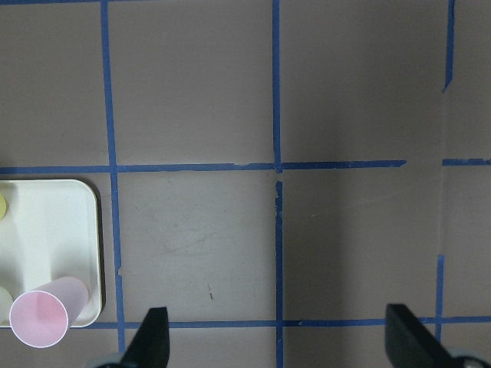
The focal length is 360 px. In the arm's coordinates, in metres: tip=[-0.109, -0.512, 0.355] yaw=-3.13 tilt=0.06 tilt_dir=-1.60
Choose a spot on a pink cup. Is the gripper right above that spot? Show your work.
Pink cup: at (43, 313)
Spot straight below the gripper: (257, 210)
Error right in the image: about -0.288 m
Error up in the image: about -0.125 m
Image right, in the arm's axes = (cos(yaw), sin(yaw)) = (cos(-3.13), sin(-3.13)) = (-1.000, -0.012)
Image up, in the arm's axes = (-sin(yaw), cos(yaw)) = (0.012, -1.000)
Move = error right * image right + error up * image up = -0.288 * (-1.000, -0.012) + (-0.125) * (0.012, -1.000) = (0.286, 0.128) m
Goal = tip + move = (-0.109, -0.512) + (0.286, 0.128) = (0.177, -0.384) m
Length of the move = sqrt(0.286^2 + 0.128^2) = 0.313 m
Lined up (within 0.02 m)? 0.313 >= 0.02, so no
